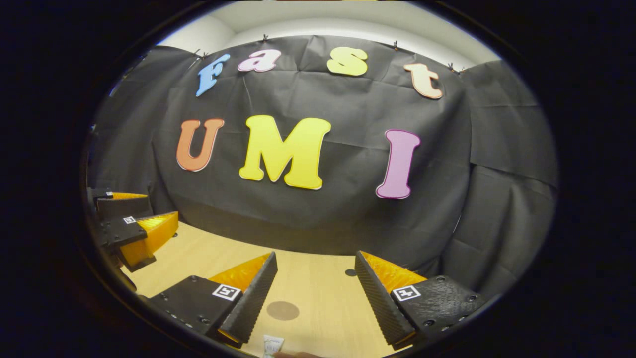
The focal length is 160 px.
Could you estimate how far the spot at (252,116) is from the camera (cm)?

59.9 centimetres.

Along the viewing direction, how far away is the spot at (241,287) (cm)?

Approximately 7.1 centimetres.

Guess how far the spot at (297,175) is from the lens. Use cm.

Around 62.0 centimetres.

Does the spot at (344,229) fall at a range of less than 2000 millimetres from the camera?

yes

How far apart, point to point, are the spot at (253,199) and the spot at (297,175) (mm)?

That's roughly 218 millimetres.

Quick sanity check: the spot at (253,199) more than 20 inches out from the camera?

yes

